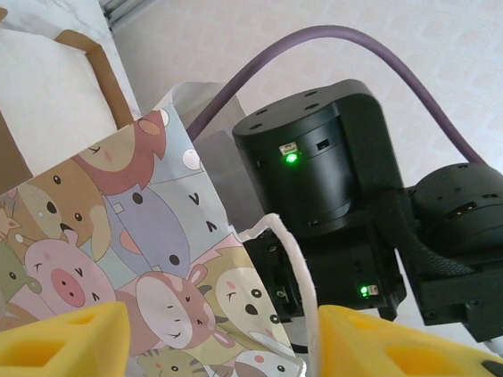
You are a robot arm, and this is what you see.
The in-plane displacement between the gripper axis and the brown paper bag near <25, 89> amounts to 22.3 cm left and 0.2 cm up.
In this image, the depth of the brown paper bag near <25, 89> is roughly 38.4 cm.
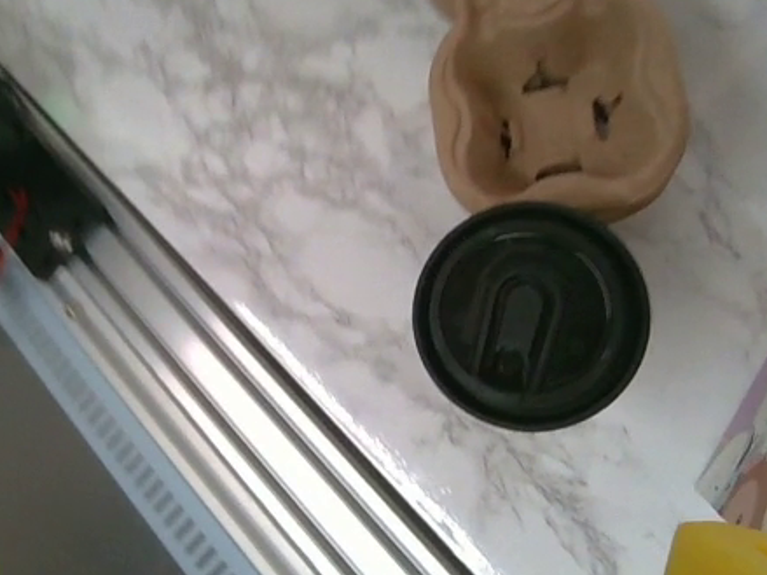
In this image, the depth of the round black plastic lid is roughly 25.1 cm.
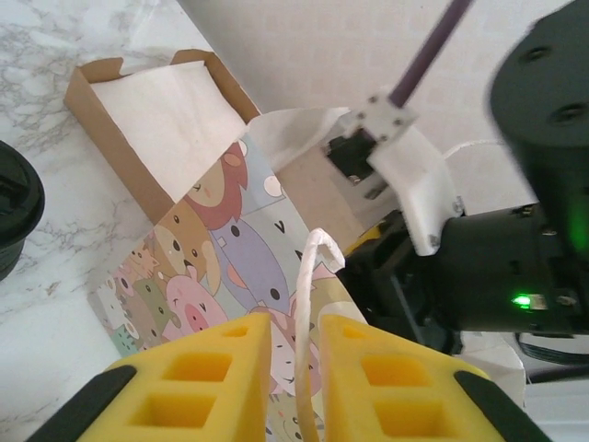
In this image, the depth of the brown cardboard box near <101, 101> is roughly 38.8 cm.
